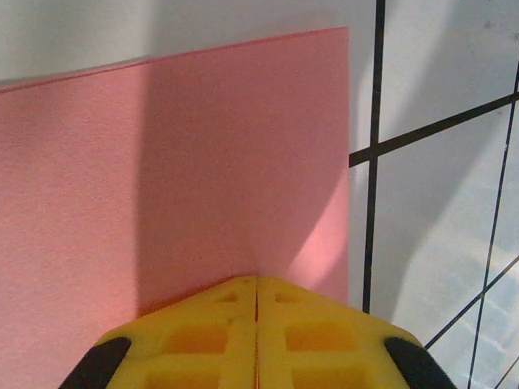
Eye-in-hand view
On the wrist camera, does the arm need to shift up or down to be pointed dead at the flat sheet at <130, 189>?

Go up.

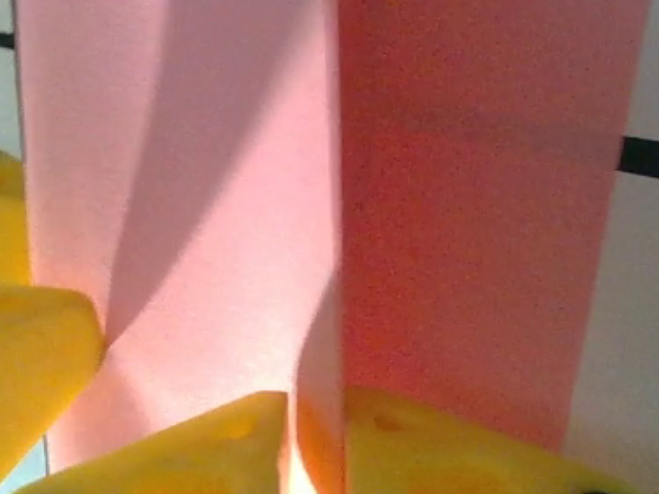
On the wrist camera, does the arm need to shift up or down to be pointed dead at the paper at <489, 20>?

Go up.

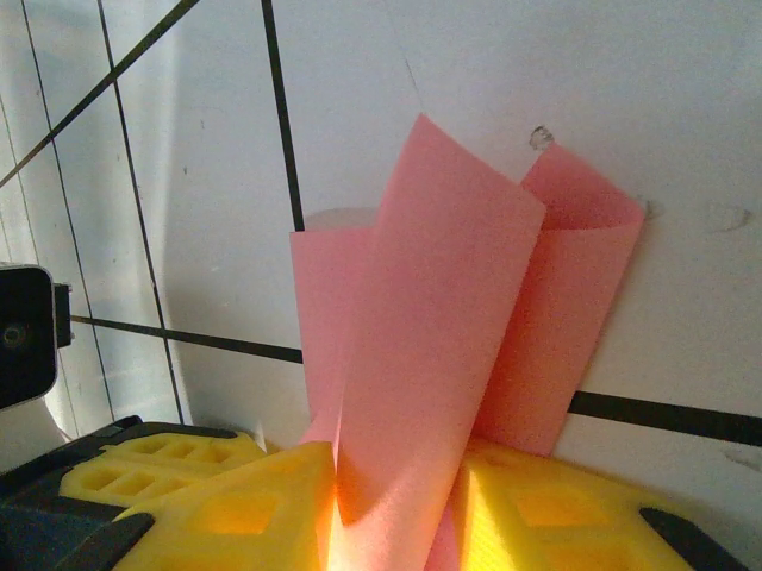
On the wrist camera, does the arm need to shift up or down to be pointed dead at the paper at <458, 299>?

Go up.

